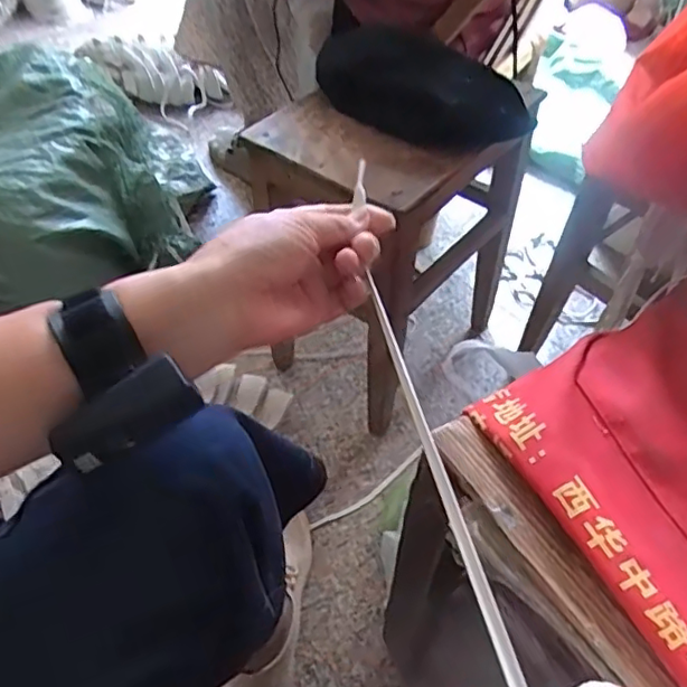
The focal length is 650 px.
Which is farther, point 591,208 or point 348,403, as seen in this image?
point 348,403

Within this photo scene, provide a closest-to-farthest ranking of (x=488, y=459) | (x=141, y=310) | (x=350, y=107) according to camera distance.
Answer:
(x=141, y=310)
(x=488, y=459)
(x=350, y=107)

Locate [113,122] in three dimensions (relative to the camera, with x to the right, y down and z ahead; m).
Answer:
(-0.371, -0.356, 1.051)

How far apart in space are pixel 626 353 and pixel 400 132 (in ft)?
1.386

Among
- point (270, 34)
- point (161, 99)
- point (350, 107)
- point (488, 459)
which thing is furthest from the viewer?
point (161, 99)

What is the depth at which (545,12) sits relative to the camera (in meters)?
1.678

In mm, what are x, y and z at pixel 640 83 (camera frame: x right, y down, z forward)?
(244, -214, 535)

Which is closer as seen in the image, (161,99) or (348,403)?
(348,403)

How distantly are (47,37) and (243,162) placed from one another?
3.028 ft

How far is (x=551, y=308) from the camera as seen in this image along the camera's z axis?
93.0 cm

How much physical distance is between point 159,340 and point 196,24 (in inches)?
43.79

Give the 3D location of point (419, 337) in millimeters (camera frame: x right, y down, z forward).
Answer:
(128, -10, 1109)

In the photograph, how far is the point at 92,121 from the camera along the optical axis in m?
1.015

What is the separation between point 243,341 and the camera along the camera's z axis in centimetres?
37.0

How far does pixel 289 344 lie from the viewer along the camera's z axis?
107.2cm

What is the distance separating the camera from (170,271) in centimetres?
34.5

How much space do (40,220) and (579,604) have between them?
0.841 m

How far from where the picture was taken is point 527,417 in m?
0.423

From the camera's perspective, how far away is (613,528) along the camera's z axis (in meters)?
0.373

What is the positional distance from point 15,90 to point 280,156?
1.785 ft

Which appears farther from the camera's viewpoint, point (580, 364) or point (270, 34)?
point (270, 34)

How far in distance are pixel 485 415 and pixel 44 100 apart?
35.53 inches

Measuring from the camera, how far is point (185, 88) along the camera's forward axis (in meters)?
1.511
